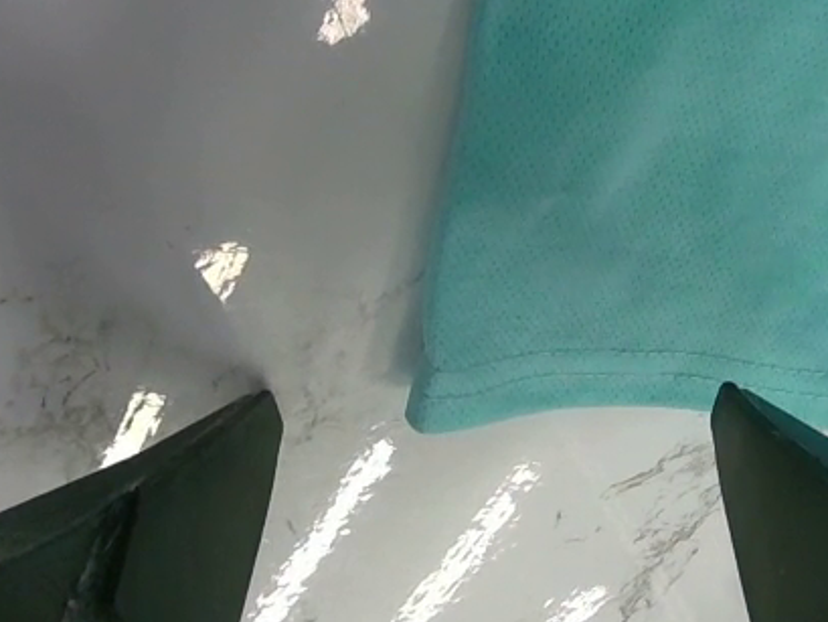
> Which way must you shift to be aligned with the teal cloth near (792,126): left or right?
The answer is right.
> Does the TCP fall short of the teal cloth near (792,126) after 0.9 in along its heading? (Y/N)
Y
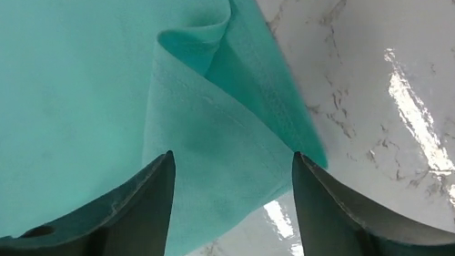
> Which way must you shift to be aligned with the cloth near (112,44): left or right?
The answer is left.
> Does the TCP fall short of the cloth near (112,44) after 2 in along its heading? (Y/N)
Y
